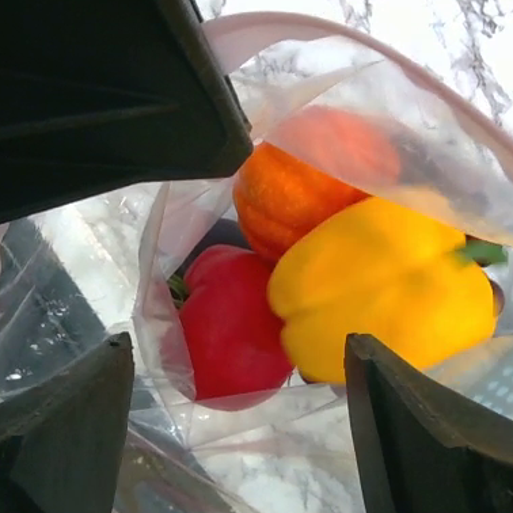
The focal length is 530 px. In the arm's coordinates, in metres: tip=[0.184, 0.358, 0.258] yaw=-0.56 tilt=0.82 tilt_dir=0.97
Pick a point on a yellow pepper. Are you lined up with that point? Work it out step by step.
Yellow pepper: at (382, 272)
Going straight down, the gripper lands at: (243, 310)
Error right in the image ≈ 0.054 m
Error up in the image ≈ 0.017 m
Image right, in the arm's axes = (cos(yaw), sin(yaw)) = (cos(-0.56), sin(-0.56)) = (0.847, -0.531)
Image up, in the arm's axes = (-sin(yaw), cos(yaw)) = (0.531, 0.847)
Move = error right · image right + error up · image up = 0.054 · (0.847, -0.531) + 0.017 · (0.531, 0.847) = (0.055, -0.014) m
Target = tip + move = (0.184, 0.358) + (0.055, -0.014) = (0.239, 0.344) m
Distance to move = √(0.055² + (-0.014)²) = 0.057 m
Lined up (within 0.02 m)? 0.057 ≥ 0.02, so no
